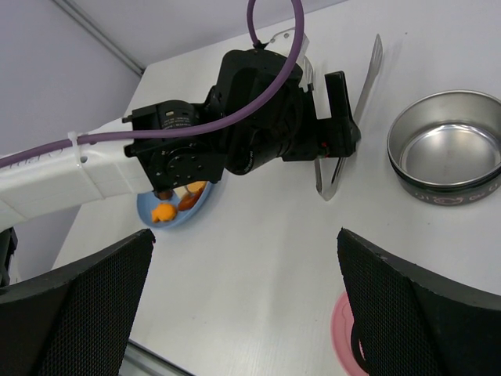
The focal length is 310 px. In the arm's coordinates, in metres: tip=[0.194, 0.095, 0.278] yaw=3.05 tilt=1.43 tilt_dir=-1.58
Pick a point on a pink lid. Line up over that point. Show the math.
Pink lid: pixel (341, 323)
Where the gripper would land: (368, 311)
Error right in the picture ≈ -0.028 m
Error up in the picture ≈ -0.012 m
Picture right, in the arm's axes = (cos(yaw), sin(yaw)) = (cos(3.05), sin(3.05)) = (-0.996, 0.091)
Picture up, in the arm's axes = (-sin(yaw), cos(yaw)) = (-0.091, -0.996)
Move = error right · picture right + error up · picture up = -0.028 · (-0.996, 0.091) + (-0.012) · (-0.091, -0.996) = (0.029, 0.009) m
New position = tip + move = (0.194, 0.095) + (0.029, 0.009) = (0.223, 0.104) m
Distance to move = √(0.029² + 0.009²) = 0.030 m
Lined up before moving (within 0.02 m)? 0.030 ≥ 0.02, so no
